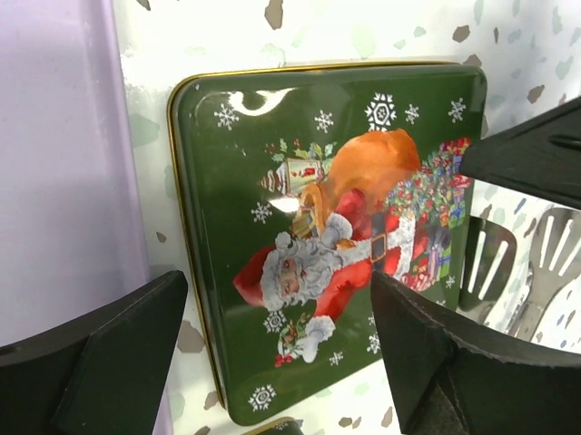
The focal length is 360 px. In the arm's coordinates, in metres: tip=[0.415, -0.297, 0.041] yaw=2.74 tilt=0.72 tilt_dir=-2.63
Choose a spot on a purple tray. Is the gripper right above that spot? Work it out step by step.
Purple tray: pixel (73, 254)
Going straight down, the gripper lands at: (267, 270)
Error right in the image ~ -0.071 m
Error up in the image ~ 0.017 m
Image right, in the arm's axes = (cos(yaw), sin(yaw)) = (cos(2.74), sin(2.74)) = (-0.920, 0.391)
Image up, in the arm's axes = (-sin(yaw), cos(yaw)) = (-0.391, -0.920)
Move = error right * image right + error up * image up = -0.071 * (-0.920, 0.391) + 0.017 * (-0.391, -0.920) = (0.059, -0.043) m
Goal = tip + move = (0.415, -0.297) + (0.059, -0.043) = (0.474, -0.340) m
Distance to move = sqrt(0.059**2 + (-0.043)**2) = 0.073 m
Lined up (within 0.02 m)? 0.073 >= 0.02, so no
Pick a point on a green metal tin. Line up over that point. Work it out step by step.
Green metal tin: pixel (293, 213)
Going straight down, the gripper lands at: (267, 270)
Error right in the image ~ 0.012 m
Error up in the image ~ 0.025 m
Image right, in the arm's axes = (cos(yaw), sin(yaw)) = (cos(2.74), sin(2.74)) = (-0.920, 0.391)
Image up, in the arm's axes = (-sin(yaw), cos(yaw)) = (-0.391, -0.920)
Move = error right * image right + error up * image up = 0.012 * (-0.920, 0.391) + 0.025 * (-0.391, -0.920) = (-0.021, -0.018) m
Goal = tip + move = (0.415, -0.297) + (-0.021, -0.018) = (0.394, -0.315) m
Distance to move = sqrt((-0.021)**2 + (-0.018)**2) = 0.028 m
Lined up before moving (within 0.02 m)? 0.028 >= 0.02, so no
